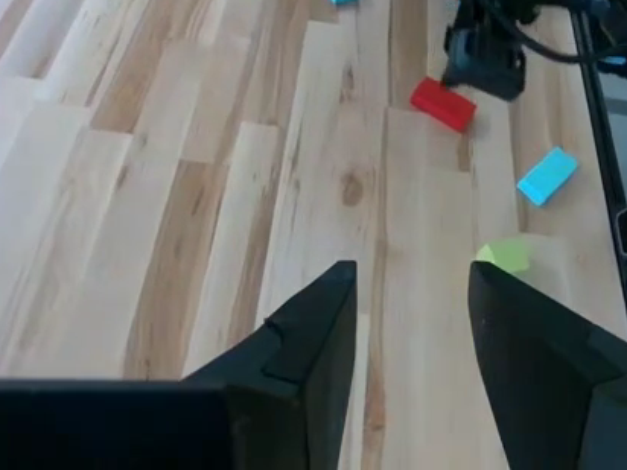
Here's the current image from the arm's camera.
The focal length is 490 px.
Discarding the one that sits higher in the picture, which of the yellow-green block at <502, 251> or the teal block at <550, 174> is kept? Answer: the yellow-green block
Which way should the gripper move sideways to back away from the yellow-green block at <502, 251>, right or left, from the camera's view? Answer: left
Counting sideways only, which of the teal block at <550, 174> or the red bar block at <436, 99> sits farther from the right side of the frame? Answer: the red bar block
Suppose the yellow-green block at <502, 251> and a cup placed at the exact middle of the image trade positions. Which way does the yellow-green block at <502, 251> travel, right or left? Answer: left
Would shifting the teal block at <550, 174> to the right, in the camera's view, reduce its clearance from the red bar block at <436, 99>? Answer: no
